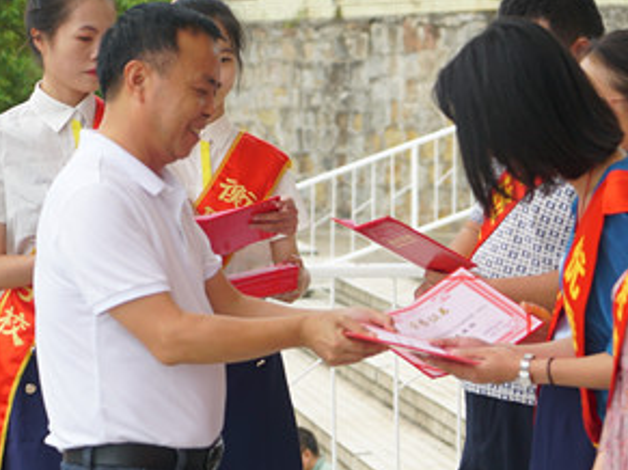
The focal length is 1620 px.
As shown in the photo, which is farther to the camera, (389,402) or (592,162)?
(389,402)

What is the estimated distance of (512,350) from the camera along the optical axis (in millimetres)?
2560

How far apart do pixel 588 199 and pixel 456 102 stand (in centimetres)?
27

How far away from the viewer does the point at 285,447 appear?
136 inches

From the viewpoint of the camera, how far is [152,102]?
2541 mm

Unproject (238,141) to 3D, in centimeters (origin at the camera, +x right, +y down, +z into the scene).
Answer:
(-17, -21, 361)

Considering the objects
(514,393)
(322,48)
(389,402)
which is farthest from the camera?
(322,48)

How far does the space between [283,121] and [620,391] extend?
21130mm

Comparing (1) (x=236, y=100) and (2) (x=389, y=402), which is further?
(1) (x=236, y=100)

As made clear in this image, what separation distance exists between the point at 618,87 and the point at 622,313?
0.79 m

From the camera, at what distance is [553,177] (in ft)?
8.91

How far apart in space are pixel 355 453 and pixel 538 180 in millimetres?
5778

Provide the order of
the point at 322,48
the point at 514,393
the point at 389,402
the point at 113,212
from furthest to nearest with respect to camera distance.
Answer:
the point at 322,48, the point at 389,402, the point at 514,393, the point at 113,212

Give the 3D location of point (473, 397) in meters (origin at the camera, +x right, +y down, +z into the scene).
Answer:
(0.30, 0.31, 3.03)

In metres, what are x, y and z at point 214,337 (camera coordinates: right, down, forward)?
(-0.15, 0.15, 2.43)

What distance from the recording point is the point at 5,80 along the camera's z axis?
13603 millimetres

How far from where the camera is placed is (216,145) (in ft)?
11.8

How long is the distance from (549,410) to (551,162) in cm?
42

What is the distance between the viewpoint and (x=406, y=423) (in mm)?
9234

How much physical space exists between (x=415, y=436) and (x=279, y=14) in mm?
14706

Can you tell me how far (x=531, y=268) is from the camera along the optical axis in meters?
2.95

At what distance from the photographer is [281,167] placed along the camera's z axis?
144 inches
